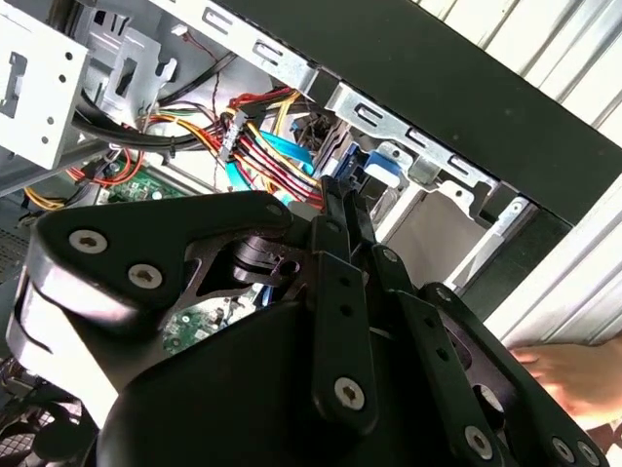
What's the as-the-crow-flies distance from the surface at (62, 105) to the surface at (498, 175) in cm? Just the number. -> 19.3
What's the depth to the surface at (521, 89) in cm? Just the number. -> 14.9
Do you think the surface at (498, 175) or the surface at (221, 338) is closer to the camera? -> surface at (221, 338)
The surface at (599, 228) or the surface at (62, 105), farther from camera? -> surface at (599, 228)
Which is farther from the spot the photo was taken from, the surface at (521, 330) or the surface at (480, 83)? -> surface at (521, 330)
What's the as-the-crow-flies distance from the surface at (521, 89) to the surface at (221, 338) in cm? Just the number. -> 14.6
